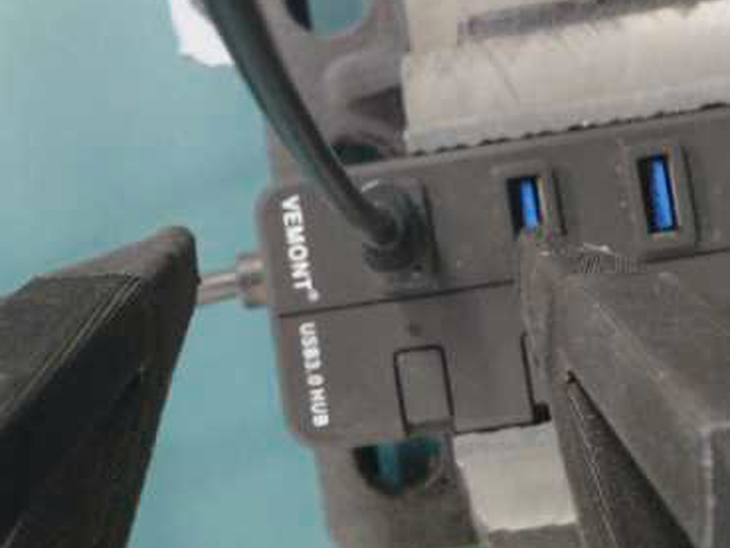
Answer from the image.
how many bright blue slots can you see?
two blue slots

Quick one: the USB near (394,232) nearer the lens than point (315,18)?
yes

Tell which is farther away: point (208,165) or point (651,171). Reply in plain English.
Ranking point (208,165) and point (651,171) by depth, the farther comes out as point (208,165).

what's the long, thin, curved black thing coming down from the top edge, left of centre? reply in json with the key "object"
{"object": "cable"}

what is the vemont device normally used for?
it's used to connect several usb devices to a computer through one port.

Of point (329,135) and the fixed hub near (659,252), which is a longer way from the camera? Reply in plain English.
Of point (329,135) and the fixed hub near (659,252), the one farther from the camera is point (329,135).

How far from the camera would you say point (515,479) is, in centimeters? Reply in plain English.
Point (515,479) is at a depth of 20.8 cm.

